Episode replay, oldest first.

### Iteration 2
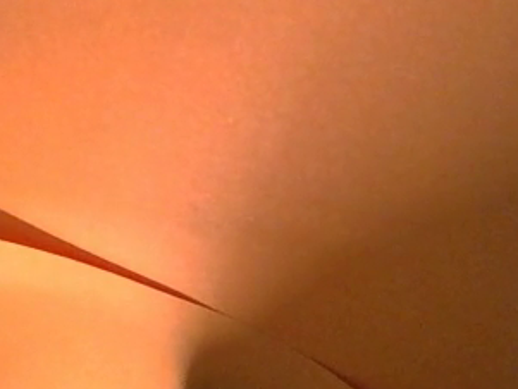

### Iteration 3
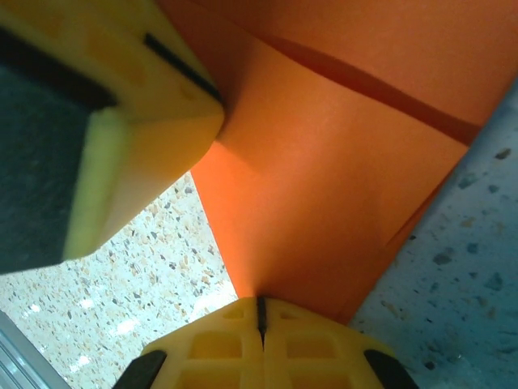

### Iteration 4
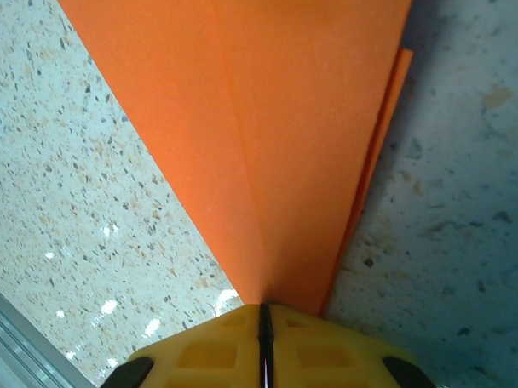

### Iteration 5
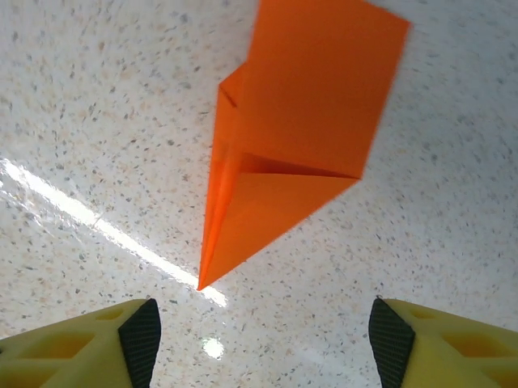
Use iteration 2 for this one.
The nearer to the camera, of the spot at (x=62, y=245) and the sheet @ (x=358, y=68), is the sheet @ (x=358, y=68).
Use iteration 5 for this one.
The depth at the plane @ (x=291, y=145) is 19.9 cm.
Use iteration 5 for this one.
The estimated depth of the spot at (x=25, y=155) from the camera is 19.4 cm.
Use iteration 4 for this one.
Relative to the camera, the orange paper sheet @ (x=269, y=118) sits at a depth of 6.7 cm.
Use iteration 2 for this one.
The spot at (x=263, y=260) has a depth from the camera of 7.8 cm.
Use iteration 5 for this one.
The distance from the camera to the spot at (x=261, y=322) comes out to 23.4 cm.
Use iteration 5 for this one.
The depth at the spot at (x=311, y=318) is 23.8 cm.
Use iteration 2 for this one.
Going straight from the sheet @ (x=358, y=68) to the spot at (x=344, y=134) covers 0.7 cm.
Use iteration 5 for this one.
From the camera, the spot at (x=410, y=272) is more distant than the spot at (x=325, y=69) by 4.4 cm.
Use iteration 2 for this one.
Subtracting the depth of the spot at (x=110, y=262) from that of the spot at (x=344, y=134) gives -2.3 cm.
